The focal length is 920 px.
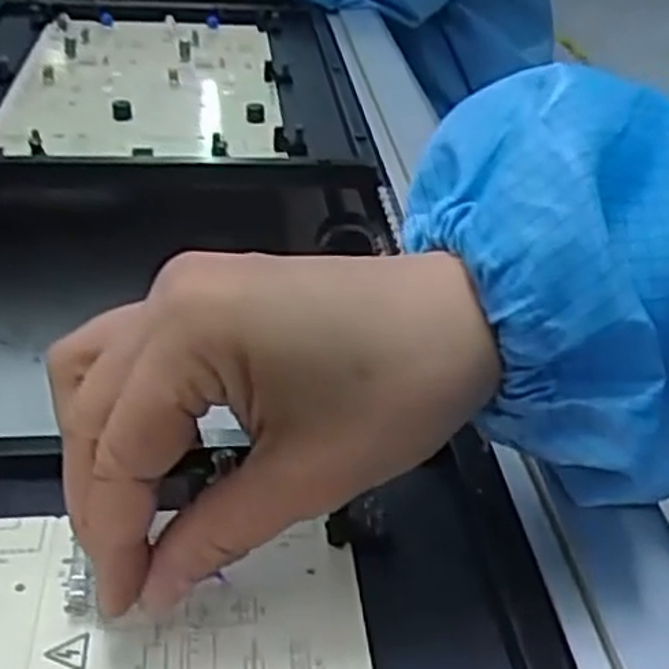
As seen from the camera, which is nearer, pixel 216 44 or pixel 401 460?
pixel 401 460

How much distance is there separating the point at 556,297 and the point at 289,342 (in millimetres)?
65

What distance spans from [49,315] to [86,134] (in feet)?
0.690

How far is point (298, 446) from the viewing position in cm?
22.2

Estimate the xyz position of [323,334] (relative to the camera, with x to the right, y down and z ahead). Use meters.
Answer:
(-0.003, 0.000, 0.217)

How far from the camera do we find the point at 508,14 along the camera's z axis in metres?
0.914

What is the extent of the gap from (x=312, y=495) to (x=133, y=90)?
0.436 meters

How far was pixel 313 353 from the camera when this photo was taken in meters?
0.215

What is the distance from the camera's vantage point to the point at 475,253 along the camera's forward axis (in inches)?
9.05

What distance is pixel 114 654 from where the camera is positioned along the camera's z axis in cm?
24.4

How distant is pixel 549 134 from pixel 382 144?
1.091ft

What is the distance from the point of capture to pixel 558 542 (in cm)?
27.9

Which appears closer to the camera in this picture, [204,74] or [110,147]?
[110,147]

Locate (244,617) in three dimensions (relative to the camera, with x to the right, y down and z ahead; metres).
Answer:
(-0.025, 0.079, 0.257)

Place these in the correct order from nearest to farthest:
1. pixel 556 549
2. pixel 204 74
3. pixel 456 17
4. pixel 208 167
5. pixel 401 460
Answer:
pixel 401 460 < pixel 556 549 < pixel 208 167 < pixel 204 74 < pixel 456 17

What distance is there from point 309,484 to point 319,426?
16mm

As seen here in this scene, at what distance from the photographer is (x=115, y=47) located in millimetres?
675

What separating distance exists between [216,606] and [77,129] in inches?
14.31

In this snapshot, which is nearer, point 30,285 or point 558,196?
point 558,196

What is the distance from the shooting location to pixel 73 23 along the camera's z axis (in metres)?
0.698

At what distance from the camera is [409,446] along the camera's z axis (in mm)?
233

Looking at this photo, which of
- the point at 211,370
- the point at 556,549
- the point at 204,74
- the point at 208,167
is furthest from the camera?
the point at 204,74

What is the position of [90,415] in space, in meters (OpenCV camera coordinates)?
(-0.062, 0.021, 0.237)
